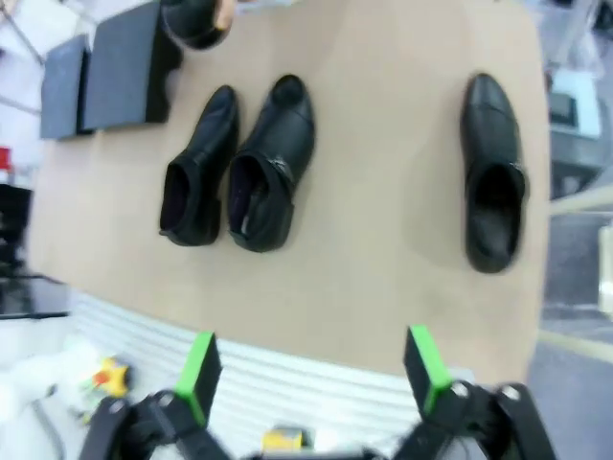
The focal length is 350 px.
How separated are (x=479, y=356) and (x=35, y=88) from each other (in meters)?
4.057

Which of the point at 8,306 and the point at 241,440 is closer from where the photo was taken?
the point at 241,440

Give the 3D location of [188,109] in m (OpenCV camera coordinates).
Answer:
(-0.218, -0.235, 0.595)

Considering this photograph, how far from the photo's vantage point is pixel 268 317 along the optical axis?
51.3 cm

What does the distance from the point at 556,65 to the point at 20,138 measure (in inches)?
156.45

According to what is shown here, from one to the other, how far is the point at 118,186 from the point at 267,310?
41.7 centimetres

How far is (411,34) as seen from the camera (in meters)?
0.462

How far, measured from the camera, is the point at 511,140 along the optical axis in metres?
0.353

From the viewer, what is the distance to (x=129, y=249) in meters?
0.622

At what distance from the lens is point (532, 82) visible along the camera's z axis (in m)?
0.398

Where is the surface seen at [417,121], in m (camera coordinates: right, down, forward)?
(0.156, -0.161, 0.455)

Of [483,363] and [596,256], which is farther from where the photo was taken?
[596,256]

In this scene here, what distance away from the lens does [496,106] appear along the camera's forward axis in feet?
1.229

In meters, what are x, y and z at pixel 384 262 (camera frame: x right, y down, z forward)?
(0.106, 0.035, 0.461)

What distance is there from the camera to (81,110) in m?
0.636

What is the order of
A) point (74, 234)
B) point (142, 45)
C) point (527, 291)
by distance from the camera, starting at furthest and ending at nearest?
point (74, 234)
point (142, 45)
point (527, 291)

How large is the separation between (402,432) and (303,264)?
14.54 inches

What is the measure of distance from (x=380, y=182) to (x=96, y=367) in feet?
2.859

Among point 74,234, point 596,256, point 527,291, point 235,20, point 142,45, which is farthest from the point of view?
point 596,256

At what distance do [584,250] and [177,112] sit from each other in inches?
56.43

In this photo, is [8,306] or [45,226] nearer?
[45,226]

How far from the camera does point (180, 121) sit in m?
0.599

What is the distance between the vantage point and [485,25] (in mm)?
423
